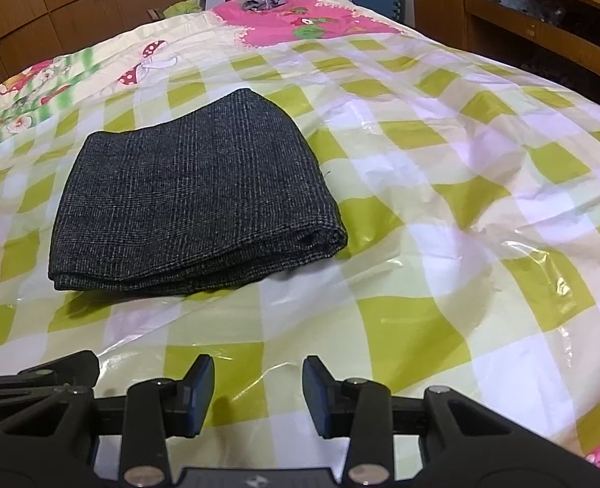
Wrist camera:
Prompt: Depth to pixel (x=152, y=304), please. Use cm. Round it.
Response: ~25 cm

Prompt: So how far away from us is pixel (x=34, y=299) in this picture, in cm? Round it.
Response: ~27 cm

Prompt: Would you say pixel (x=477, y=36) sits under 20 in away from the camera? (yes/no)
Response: no

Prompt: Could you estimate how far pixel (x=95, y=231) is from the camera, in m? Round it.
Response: ~0.26 m

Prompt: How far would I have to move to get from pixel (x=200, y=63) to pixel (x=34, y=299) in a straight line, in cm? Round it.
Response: ~51 cm

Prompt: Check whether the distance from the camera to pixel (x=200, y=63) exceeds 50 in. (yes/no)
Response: no

